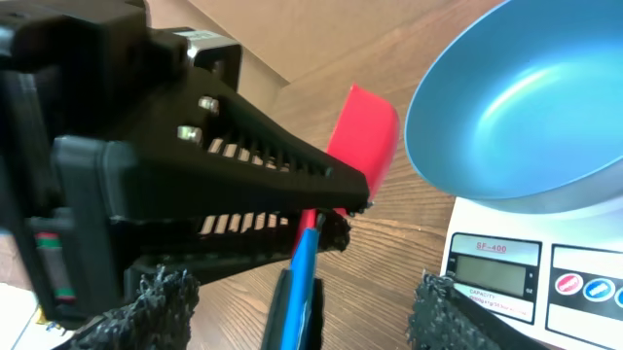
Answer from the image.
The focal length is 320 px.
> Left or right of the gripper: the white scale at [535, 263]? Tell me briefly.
Going by the photo, right.
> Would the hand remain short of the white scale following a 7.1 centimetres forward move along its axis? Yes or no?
Yes.
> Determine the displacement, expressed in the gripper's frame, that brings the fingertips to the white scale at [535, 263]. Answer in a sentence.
Move the gripper 15.7 centimetres to the right, 7.6 centimetres down and 10.1 centimetres forward.
